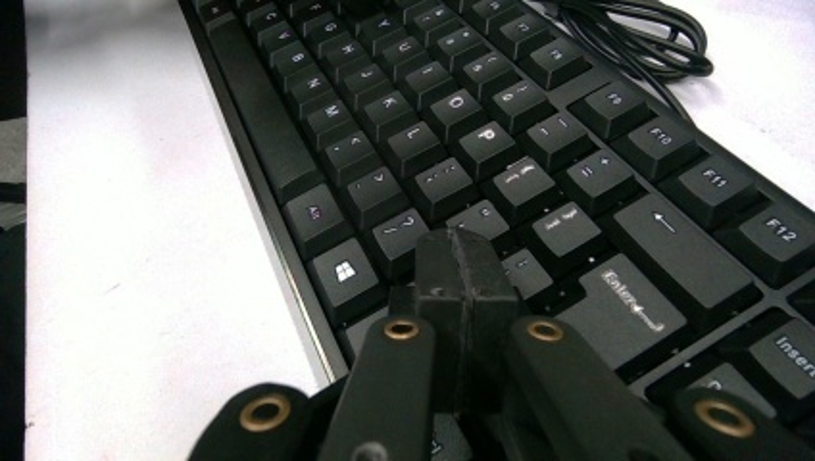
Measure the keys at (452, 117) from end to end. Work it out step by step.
Actual size ≈ 1.7 cm
Endpoints: (434, 130), (476, 102)
Size in the image = √((476 - 434)² + (130 - 102)²) = 50 px
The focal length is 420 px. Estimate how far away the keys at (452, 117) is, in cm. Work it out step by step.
Distance = focal length · actual size / size in the image = 420 · 1.7 / 50 = 14.3 cm
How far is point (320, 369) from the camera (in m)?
0.12
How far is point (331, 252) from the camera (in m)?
0.12
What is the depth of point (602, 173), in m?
0.12
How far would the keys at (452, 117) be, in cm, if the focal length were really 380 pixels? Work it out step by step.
Distance = focal length · actual size / size in the image = 380 · 1.7 / 50 = 12.9 cm
